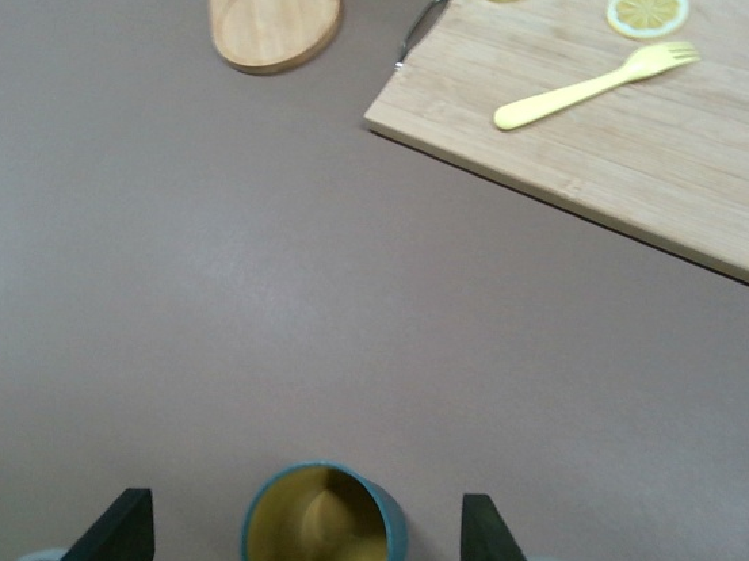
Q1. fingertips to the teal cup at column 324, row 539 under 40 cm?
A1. yes

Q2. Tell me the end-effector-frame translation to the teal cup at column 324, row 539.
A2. left by 0.2 cm, down by 10.3 cm, forward by 18.6 cm

